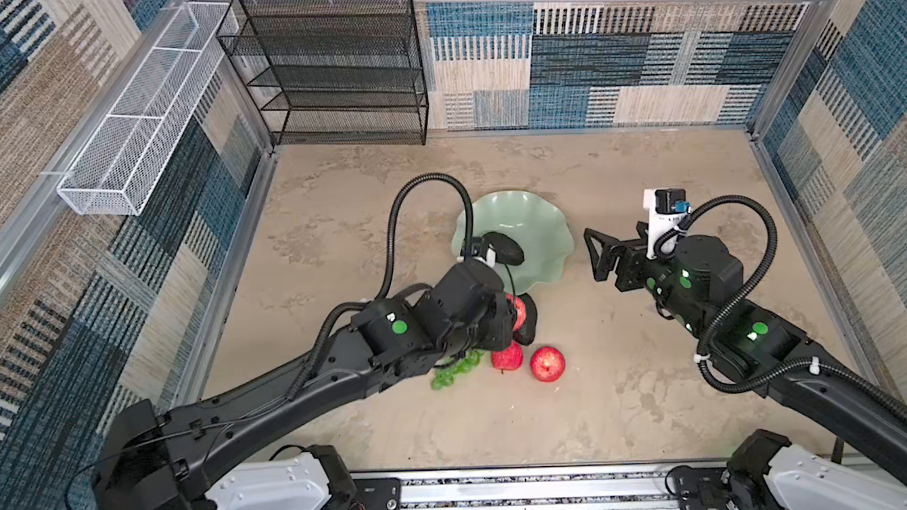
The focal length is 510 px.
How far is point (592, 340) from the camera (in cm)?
91.3
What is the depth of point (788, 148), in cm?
116.7
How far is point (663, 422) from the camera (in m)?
0.822
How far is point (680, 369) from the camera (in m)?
0.874
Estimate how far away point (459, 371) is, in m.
0.856
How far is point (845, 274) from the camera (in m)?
0.987
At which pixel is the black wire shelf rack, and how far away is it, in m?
(322, 68), 1.130 m
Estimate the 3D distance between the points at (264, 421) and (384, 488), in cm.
40.6
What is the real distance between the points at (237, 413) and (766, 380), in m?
0.515
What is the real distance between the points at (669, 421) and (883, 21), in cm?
75.8
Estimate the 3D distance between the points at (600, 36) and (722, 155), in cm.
40.9
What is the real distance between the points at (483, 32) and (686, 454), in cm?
84.9
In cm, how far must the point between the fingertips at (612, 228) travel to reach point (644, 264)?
10.7
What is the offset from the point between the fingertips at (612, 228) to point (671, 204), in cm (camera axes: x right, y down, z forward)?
4.5, -4.1, -12.7
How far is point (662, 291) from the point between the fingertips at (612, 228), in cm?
14.8
